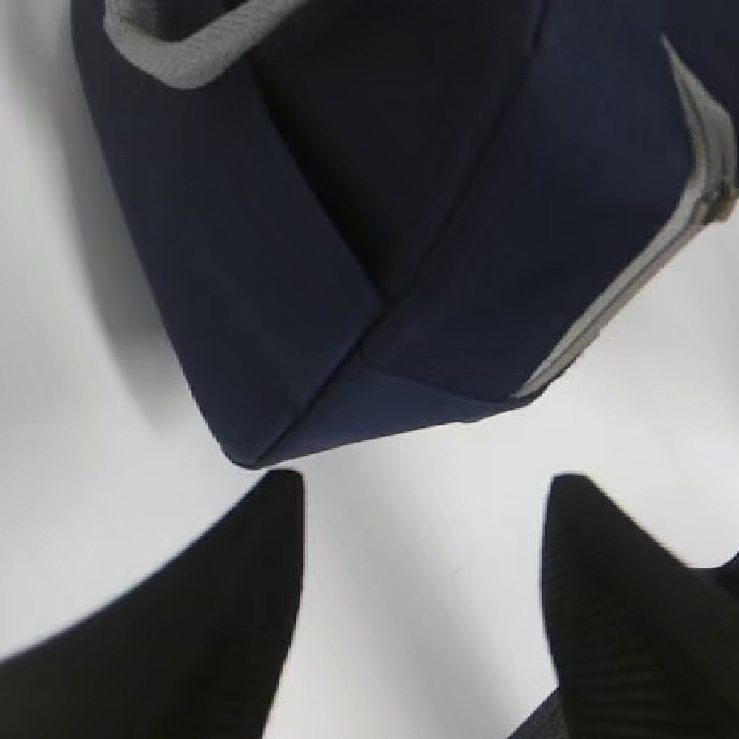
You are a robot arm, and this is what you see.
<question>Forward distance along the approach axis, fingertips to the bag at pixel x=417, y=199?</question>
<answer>2.8 in</answer>
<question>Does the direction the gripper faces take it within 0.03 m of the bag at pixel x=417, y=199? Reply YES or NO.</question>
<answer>NO</answer>
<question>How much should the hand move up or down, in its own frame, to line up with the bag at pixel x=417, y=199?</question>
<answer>up: 1.6 in</answer>
